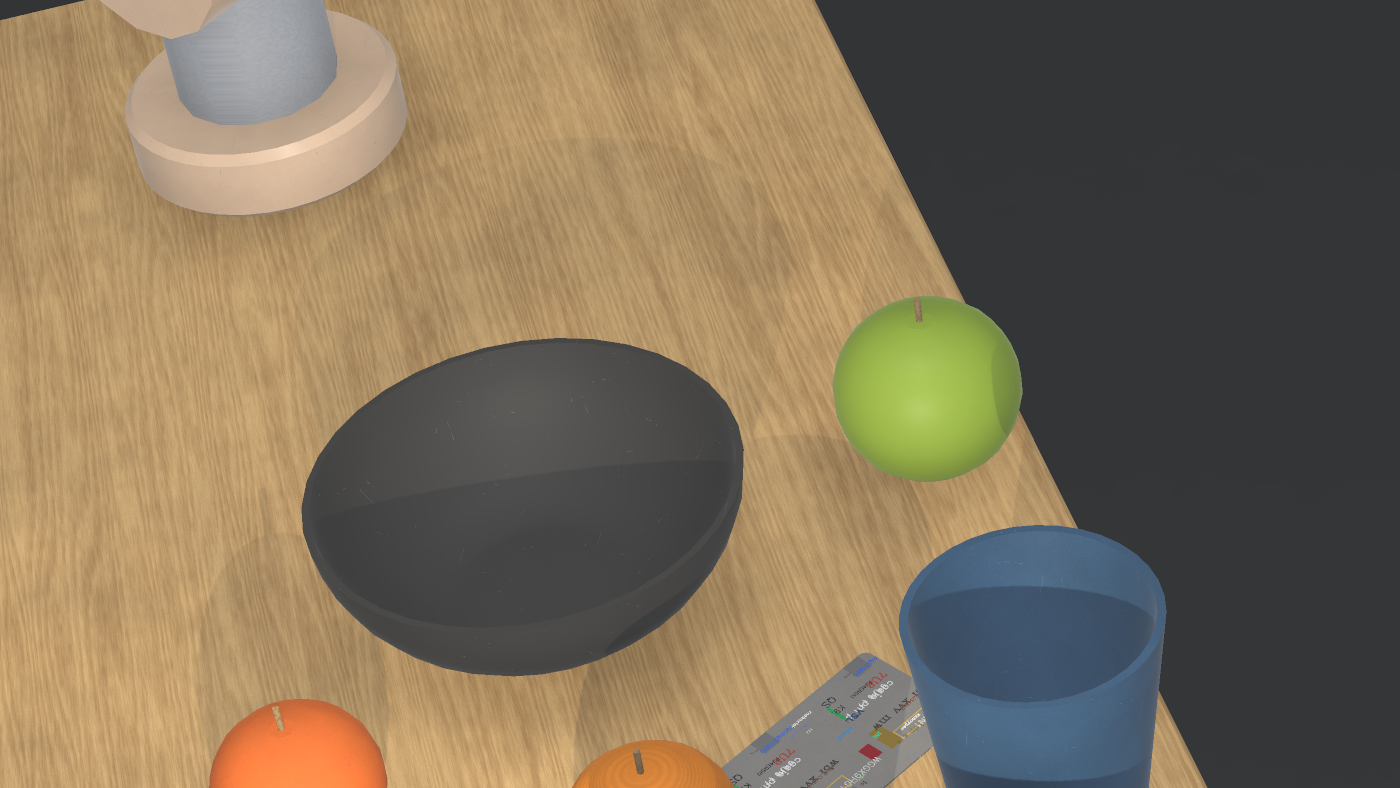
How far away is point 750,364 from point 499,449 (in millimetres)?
121

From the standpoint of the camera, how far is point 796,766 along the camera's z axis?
1240mm

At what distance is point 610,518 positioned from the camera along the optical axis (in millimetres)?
1354

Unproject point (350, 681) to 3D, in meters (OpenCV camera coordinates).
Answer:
(-0.135, 0.111, 1.308)

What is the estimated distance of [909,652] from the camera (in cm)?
111.9

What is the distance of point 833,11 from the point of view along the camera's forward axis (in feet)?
10.74

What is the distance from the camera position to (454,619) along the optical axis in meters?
1.32

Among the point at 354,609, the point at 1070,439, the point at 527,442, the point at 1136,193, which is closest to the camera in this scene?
the point at 354,609

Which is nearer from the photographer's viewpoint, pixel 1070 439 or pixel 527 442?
pixel 527 442

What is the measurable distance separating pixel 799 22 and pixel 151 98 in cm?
30.8

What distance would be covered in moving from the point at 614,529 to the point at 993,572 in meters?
0.23

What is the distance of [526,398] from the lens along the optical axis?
137.0 cm

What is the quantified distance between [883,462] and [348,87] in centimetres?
37.4

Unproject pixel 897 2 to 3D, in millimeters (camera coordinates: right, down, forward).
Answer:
(190, -377, 3270)

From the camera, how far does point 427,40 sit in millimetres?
1656

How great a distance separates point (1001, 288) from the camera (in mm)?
2904

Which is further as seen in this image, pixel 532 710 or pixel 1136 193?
pixel 1136 193
